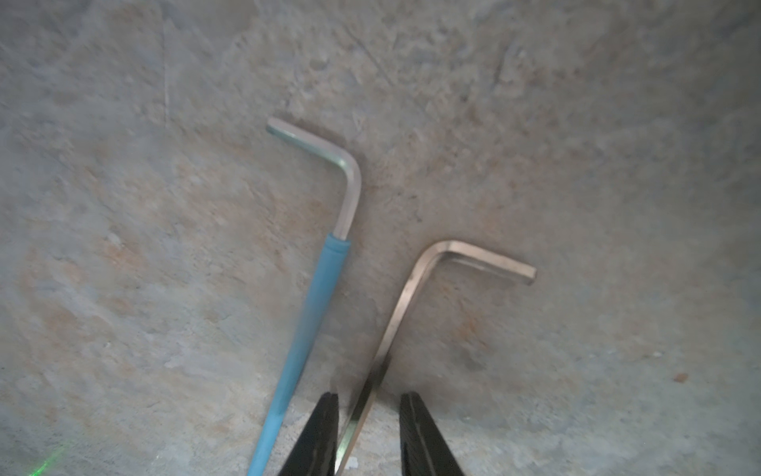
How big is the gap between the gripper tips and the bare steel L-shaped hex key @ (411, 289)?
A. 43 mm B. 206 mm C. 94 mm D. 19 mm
A
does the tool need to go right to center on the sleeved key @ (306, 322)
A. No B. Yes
A
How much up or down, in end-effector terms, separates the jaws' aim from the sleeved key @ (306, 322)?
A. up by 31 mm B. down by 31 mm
A
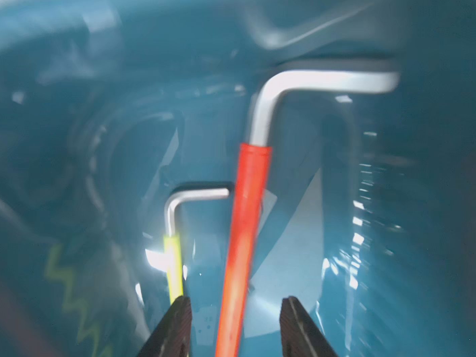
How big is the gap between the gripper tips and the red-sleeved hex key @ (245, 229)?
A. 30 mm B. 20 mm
A
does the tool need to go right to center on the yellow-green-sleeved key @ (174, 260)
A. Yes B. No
B
